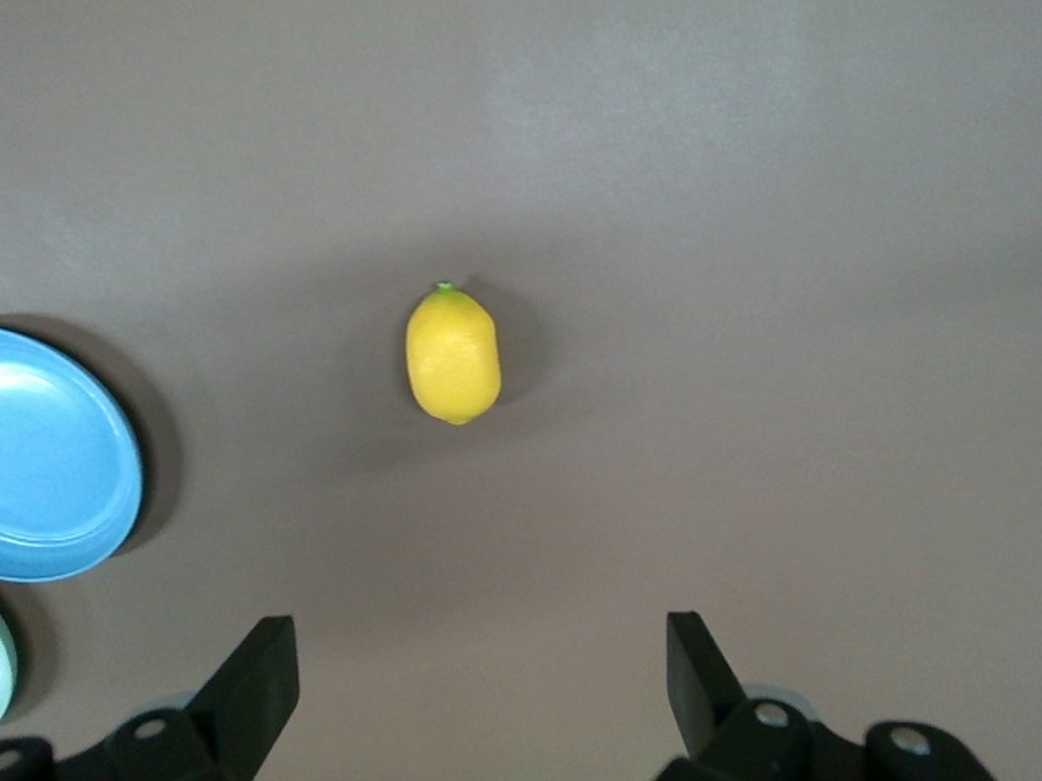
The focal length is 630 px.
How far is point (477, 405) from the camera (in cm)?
40.8
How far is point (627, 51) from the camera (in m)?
0.385
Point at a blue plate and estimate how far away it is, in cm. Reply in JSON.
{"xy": [57, 472], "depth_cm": 46.6}
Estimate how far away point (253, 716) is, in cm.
12.4
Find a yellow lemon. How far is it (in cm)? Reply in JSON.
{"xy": [455, 353], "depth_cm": 39.1}
